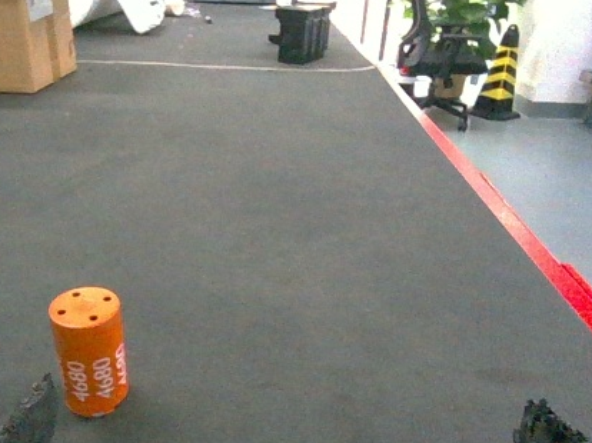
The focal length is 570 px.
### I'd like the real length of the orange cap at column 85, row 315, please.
Approximately 9.0 centimeters.

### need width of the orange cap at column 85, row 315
I'd put it at 4.2 centimeters.

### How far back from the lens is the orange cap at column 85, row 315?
The orange cap at column 85, row 315 sits about 36.7 centimeters away.

